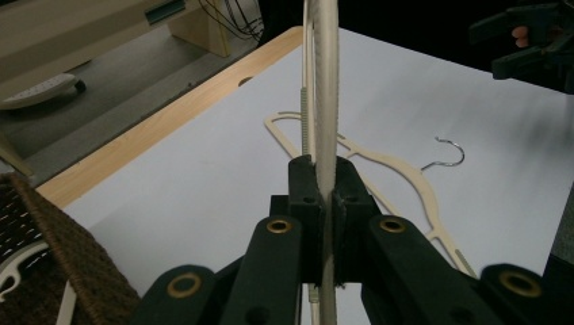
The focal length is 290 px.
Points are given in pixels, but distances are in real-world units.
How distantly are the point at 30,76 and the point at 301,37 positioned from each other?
3.677ft

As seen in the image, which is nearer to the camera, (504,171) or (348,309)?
(348,309)

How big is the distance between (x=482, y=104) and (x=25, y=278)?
25.86 inches

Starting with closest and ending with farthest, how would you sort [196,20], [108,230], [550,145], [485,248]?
[485,248], [108,230], [550,145], [196,20]

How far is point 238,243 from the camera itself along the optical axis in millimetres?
344

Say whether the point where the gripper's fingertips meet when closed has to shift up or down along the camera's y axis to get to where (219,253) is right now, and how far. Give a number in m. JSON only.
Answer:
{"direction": "down", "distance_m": 0.097}

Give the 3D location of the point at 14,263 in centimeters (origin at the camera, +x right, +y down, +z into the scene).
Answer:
(-27.7, 10.2, 29.6)

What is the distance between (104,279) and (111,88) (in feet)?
5.577

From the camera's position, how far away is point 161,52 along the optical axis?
1.870m

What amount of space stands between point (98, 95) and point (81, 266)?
1700 millimetres

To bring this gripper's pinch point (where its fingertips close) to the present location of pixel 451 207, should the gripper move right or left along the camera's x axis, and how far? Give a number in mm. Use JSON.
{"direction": "right", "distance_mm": 188}

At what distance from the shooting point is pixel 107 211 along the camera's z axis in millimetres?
386

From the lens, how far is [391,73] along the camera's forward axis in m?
0.533

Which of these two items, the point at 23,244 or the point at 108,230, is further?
the point at 108,230

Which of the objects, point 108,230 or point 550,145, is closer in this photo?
point 108,230

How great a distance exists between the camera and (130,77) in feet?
5.577

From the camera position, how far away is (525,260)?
30.5 cm

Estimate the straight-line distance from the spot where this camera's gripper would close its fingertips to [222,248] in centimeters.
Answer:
26.0

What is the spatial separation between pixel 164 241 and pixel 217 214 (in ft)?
0.227

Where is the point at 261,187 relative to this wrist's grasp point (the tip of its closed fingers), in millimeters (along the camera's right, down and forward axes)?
(-43, 26, 279)

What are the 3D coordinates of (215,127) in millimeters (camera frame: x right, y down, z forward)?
(-115, -56, 475)

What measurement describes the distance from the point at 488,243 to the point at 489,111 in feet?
0.754

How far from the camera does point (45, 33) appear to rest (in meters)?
1.101

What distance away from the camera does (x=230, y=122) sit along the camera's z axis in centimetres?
48.0

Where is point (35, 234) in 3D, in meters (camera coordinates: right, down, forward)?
(-0.278, 0.080, 0.323)

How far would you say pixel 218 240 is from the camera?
1.142 ft

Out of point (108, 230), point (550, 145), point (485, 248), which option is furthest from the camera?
point (550, 145)
